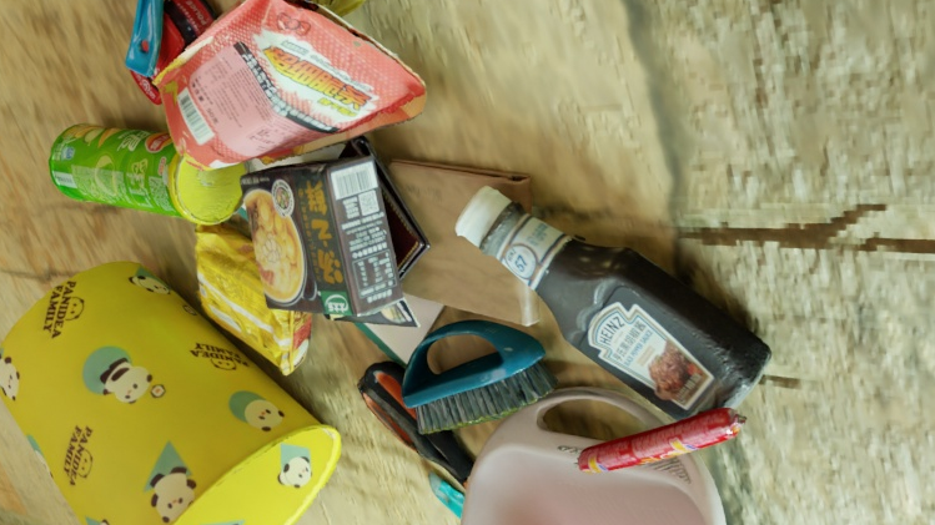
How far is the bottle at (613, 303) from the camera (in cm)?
68.8
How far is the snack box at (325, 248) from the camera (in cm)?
80.7
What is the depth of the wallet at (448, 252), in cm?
77.0
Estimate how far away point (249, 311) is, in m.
0.957
